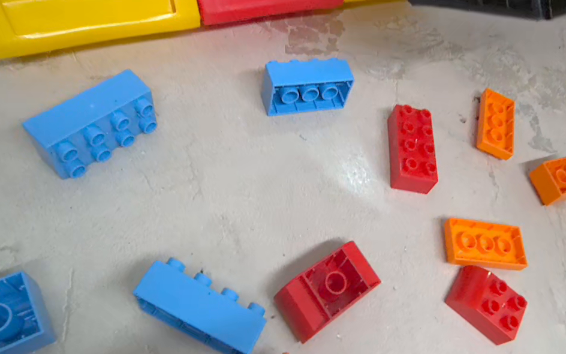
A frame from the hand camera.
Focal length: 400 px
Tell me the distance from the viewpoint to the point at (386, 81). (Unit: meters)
0.351 meters
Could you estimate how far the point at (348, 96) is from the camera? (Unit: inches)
12.5 inches
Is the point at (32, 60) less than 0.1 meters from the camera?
No
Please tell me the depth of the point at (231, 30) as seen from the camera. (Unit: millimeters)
349 millimeters
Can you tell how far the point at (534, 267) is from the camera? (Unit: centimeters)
28.2 centimeters
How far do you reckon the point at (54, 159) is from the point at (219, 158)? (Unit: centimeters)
8.8 centimeters
